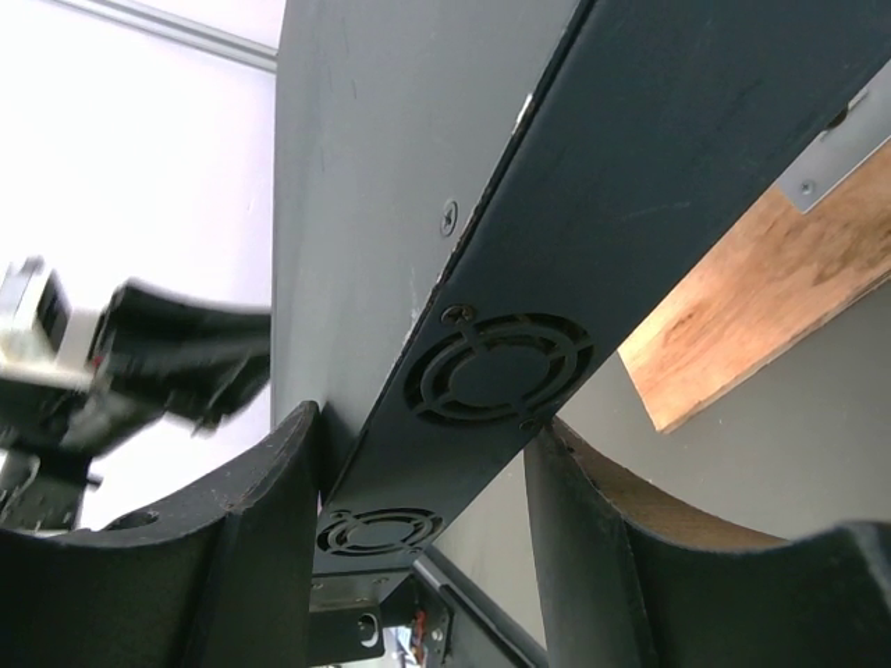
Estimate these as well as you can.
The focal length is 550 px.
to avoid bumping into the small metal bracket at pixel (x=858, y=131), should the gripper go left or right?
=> left
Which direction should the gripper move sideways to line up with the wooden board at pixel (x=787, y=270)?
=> right
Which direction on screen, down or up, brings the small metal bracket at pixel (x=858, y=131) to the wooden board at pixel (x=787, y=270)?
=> down
